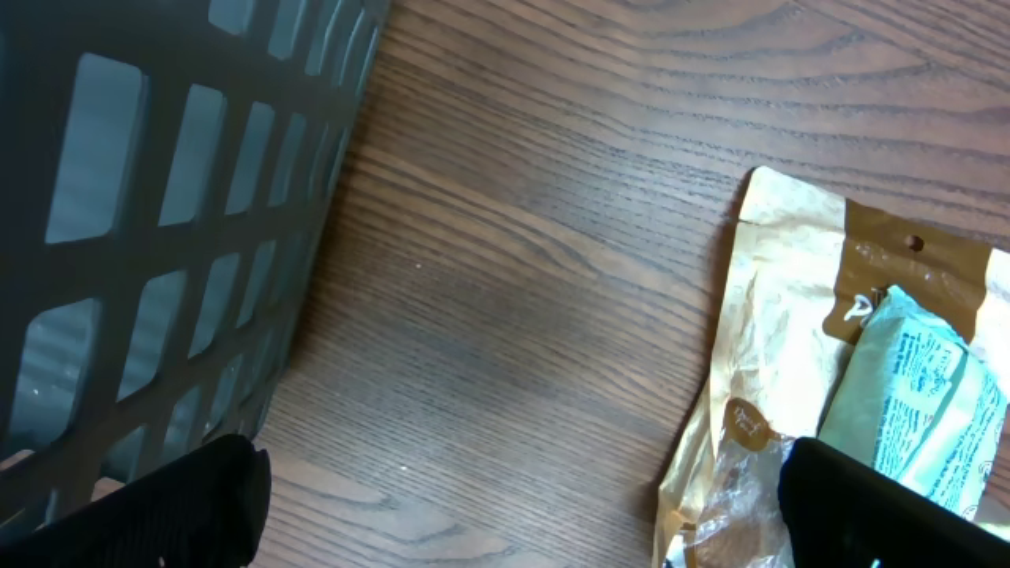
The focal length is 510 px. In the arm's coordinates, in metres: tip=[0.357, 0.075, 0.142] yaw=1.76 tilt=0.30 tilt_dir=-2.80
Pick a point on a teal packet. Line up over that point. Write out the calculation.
Teal packet: at (917, 411)
Where the gripper would land: (519, 304)
Gap right in the picture ≈ 0.153 m
Gap up in the picture ≈ -0.028 m
Picture right, in the arm's axes = (cos(yaw), sin(yaw)) = (cos(1.76), sin(1.76)) = (-0.188, 0.982)
Picture up, in the arm's axes = (-sin(yaw), cos(yaw)) = (-0.982, -0.188)
Move = gap right * picture right + gap up * picture up = 0.153 * (-0.188, 0.982) + (-0.028) * (-0.982, -0.188) = (-0.001, 0.156) m
New position = tip + move = (0.357, 0.075) + (-0.001, 0.156) = (0.356, 0.231) m
Length of the move = sqrt((-0.001)^2 + 0.156^2) = 0.156 m
Lined up already (within 0.02 m)? 0.156 >= 0.02, so no
